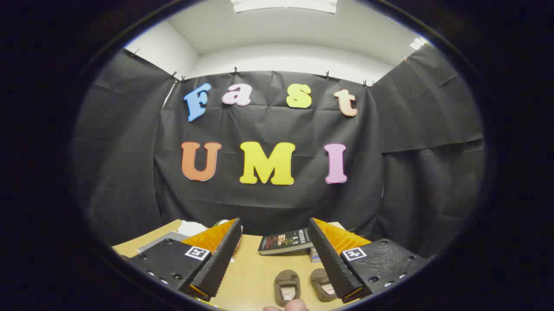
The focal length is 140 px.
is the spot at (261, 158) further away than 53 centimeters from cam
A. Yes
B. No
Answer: A
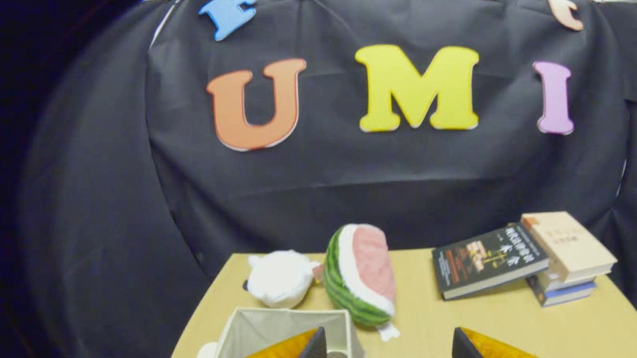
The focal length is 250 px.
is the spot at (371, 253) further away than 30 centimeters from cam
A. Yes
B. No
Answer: A
